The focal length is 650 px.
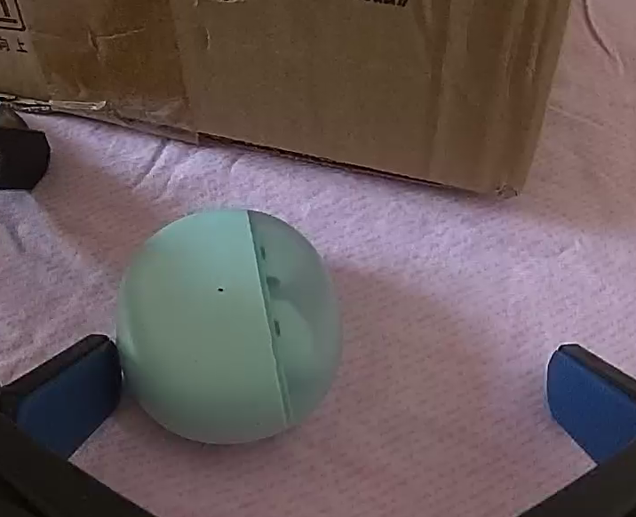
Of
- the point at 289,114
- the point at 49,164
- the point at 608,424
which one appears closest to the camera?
the point at 608,424

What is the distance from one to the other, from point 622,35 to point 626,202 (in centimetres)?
9.9

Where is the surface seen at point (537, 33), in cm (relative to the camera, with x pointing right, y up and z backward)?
(4.8, 4.9, -13.4)

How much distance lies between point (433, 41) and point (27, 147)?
120 millimetres

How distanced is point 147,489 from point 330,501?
0.040m

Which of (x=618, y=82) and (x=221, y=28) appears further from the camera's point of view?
(x=618, y=82)

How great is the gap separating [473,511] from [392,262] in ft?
0.226

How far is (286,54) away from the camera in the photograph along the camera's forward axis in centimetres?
16.1

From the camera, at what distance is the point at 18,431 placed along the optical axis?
0.078 meters

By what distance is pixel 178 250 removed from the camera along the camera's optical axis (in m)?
0.130

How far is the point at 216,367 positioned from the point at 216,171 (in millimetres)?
89

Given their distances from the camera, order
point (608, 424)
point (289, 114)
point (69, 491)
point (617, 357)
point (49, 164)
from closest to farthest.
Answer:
1. point (69, 491)
2. point (608, 424)
3. point (617, 357)
4. point (289, 114)
5. point (49, 164)

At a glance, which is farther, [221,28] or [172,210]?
[172,210]

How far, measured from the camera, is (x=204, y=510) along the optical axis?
13.4cm

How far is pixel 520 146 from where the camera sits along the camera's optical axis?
161 millimetres

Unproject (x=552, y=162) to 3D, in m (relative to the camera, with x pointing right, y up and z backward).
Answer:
(0.073, 0.029, -0.196)

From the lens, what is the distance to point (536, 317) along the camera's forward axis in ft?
0.535

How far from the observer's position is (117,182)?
0.192m

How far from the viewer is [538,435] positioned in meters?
0.144

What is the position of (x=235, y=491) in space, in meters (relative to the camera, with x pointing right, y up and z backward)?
(-0.018, -0.051, -0.137)

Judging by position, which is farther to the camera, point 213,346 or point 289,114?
point 289,114

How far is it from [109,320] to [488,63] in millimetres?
112

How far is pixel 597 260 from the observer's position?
0.173m
